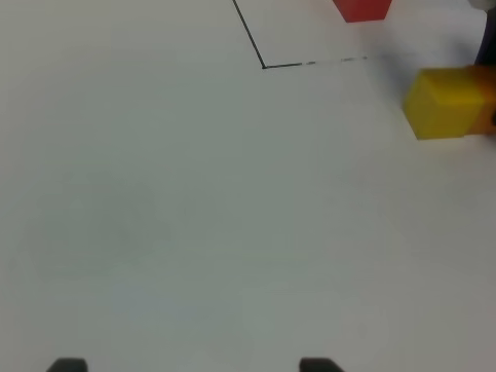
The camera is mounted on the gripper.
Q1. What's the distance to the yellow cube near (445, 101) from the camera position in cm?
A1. approx. 47.5 centimetres

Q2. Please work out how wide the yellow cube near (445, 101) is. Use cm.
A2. approx. 6.2 centimetres

